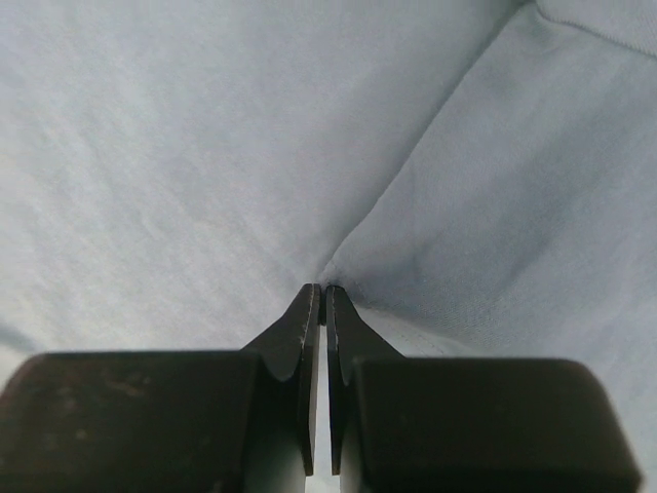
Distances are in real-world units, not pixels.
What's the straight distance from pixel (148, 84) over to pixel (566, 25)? roughly 13.3 centimetres
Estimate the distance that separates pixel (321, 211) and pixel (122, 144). roughly 7.7 centimetres
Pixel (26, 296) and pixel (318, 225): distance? roughly 14.0 centimetres
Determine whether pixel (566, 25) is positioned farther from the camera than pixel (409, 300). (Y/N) N
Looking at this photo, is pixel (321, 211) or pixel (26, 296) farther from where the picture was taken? pixel (26, 296)
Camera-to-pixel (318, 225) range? roughly 14.9 centimetres
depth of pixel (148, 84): roughly 13.7 centimetres
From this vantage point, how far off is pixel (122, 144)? roughly 14.6 centimetres
